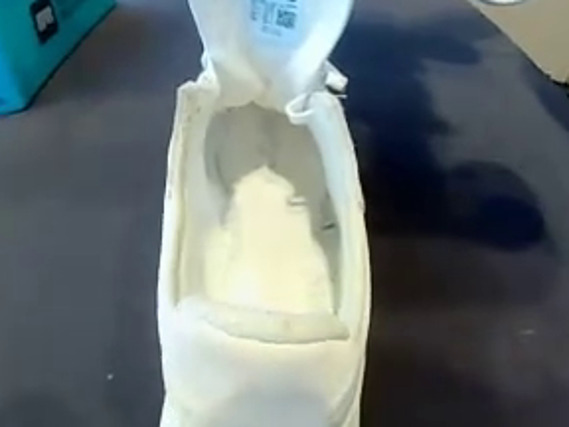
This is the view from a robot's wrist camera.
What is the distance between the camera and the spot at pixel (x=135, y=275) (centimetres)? 23.7
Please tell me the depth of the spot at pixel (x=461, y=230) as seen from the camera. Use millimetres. 269
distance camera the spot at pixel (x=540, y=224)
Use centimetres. 27.8
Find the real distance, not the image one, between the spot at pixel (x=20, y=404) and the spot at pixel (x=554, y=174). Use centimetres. 43.7
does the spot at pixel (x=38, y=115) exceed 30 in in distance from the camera No
